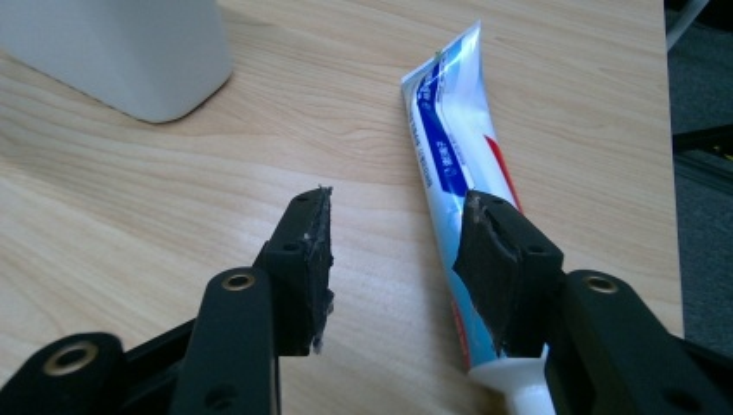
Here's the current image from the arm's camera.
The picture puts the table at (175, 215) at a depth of 18.2 centimeters.
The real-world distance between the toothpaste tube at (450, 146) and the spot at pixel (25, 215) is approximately 20.4 centimeters.
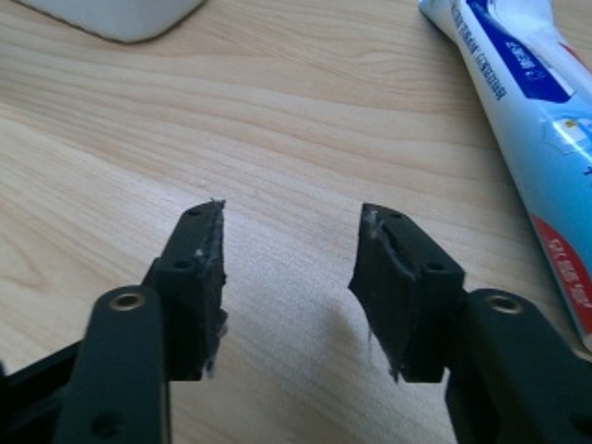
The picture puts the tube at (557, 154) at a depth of 12.1 centimeters.
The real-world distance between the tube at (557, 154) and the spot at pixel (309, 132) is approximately 8.1 centimeters.
